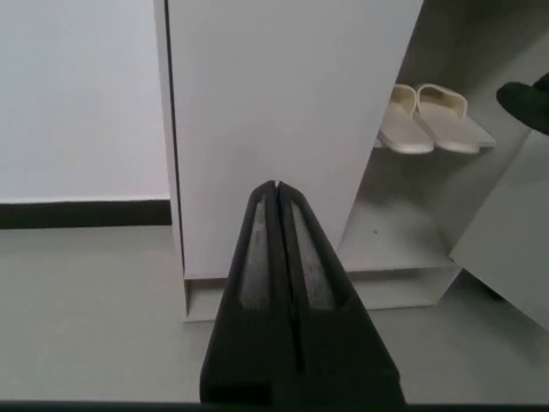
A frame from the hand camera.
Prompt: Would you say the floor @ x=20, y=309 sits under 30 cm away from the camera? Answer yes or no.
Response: no

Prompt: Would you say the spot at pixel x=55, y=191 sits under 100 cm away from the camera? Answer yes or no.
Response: yes

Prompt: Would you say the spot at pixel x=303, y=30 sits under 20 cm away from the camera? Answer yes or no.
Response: no

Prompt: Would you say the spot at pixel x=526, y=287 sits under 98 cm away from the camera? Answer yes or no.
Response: yes

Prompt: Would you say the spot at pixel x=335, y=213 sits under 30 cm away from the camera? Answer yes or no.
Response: no

